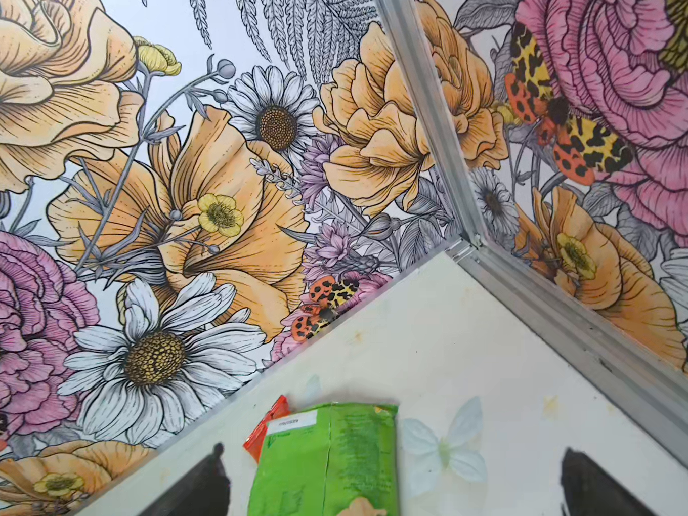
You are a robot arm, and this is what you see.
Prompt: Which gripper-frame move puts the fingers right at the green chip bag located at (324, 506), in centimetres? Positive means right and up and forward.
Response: (-7, -25, +15)

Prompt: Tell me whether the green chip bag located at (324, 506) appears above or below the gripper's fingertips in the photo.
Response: below

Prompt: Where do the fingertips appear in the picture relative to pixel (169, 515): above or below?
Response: above

